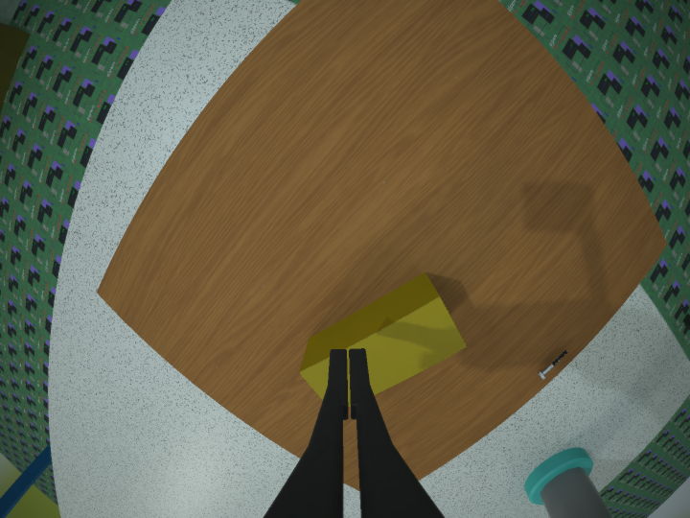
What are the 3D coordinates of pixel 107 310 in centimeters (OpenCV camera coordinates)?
(-22.3, 4.8, 25.5)

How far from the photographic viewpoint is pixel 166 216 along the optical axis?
0.229 metres

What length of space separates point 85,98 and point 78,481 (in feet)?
4.525

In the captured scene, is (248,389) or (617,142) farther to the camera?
(617,142)

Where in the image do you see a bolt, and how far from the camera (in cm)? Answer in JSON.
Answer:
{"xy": [551, 364], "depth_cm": 24.4}

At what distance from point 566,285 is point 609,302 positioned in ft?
0.199

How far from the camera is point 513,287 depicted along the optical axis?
0.233 m

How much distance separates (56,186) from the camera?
1086 mm

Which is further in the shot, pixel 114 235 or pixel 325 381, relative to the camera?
pixel 114 235

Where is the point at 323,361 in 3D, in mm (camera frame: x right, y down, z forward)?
(-13, 63, 200)

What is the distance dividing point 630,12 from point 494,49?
1584 millimetres

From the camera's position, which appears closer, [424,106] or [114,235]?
[424,106]

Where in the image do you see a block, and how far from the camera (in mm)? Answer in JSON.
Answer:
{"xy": [388, 338], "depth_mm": 194}

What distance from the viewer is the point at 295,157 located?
215mm

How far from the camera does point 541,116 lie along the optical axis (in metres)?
0.198

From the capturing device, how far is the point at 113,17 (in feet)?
2.914

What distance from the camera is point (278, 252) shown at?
0.233 meters

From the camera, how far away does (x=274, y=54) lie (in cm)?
19.6

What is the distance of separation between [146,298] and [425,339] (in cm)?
22.6
